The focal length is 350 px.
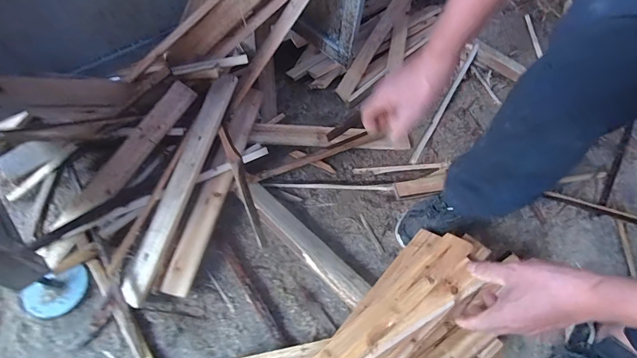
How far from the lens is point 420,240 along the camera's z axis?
72.7 cm

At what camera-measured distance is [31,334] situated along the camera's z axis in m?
0.626

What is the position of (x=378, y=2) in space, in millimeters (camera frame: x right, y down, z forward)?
(201, -593, 1168)

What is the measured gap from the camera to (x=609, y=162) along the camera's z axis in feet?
3.119

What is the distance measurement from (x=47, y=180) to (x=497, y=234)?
1025 millimetres

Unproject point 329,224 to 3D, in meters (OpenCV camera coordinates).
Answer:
(0.024, 0.106, 0.817)

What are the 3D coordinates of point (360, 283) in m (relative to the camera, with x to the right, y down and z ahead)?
(0.085, 0.212, 0.718)

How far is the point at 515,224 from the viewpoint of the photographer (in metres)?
0.858

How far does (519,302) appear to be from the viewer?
386 mm

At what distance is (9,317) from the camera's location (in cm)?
63.6

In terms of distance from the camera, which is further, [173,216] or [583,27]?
[173,216]

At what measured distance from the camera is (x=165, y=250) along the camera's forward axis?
672 millimetres

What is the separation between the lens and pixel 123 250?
0.653 metres

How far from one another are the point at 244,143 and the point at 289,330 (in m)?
0.416

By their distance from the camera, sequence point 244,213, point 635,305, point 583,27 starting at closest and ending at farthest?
point 635,305
point 583,27
point 244,213

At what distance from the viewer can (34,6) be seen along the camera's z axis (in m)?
0.616

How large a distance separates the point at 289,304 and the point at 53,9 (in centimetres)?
73.8

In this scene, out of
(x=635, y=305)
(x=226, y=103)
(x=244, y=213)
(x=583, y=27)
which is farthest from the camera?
(x=244, y=213)

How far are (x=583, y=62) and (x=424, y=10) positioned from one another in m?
0.820

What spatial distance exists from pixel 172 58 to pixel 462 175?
2.091 feet

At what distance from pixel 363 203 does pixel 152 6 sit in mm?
663

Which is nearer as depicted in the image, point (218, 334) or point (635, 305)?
point (635, 305)
